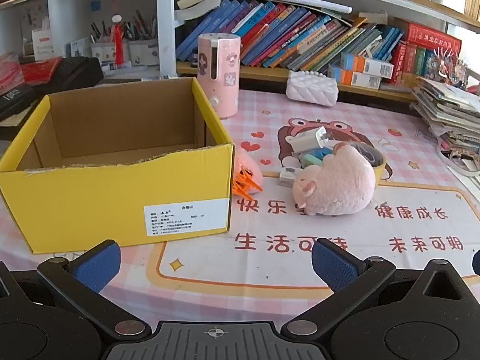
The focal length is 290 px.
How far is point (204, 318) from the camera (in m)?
0.264
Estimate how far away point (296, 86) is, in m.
0.641
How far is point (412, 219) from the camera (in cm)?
35.0
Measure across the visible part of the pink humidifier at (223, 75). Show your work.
True size ≈ 8.0 cm
Endpoints: (197, 75), (239, 76)
Size in pixels = √((239 − 197)² + (76 − 75)²) = 42 px
